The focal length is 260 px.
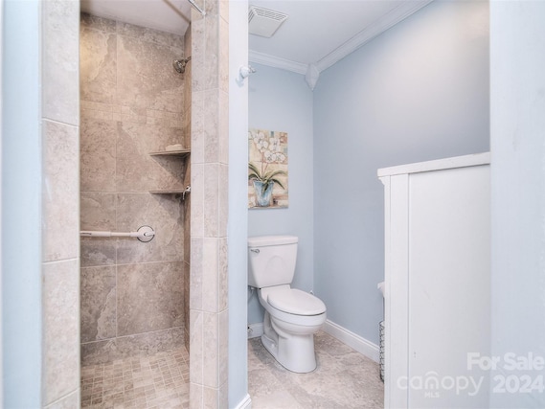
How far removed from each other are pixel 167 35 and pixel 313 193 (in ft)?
5.95

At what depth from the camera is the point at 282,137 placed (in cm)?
239

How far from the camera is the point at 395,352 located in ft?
3.33

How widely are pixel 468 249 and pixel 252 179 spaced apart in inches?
65.8

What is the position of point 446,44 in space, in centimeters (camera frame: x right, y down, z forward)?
(101, -93, 156)

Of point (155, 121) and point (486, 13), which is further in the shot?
point (155, 121)

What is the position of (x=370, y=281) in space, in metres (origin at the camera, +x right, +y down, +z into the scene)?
(0.73, 0.58, 1.99)

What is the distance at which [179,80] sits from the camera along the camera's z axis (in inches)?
80.2

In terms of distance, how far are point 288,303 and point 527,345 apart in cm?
144

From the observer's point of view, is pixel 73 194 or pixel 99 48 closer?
pixel 73 194

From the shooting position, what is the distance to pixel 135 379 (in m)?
1.61

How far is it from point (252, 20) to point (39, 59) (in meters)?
1.70

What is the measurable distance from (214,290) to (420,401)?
88 cm

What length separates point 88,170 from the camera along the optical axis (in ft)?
5.71

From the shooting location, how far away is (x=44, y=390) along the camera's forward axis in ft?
1.78

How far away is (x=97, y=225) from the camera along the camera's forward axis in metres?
1.78

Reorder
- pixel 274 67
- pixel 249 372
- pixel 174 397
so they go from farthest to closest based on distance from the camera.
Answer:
pixel 274 67 → pixel 249 372 → pixel 174 397

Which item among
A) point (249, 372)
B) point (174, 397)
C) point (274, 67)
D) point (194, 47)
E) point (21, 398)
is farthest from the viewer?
point (274, 67)

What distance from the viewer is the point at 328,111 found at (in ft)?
7.83

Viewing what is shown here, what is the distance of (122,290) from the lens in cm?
184

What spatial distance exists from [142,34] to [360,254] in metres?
2.37

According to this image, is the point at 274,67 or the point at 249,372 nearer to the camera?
the point at 249,372

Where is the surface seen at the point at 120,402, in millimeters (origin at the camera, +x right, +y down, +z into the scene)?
(-866, 1122, 1419)
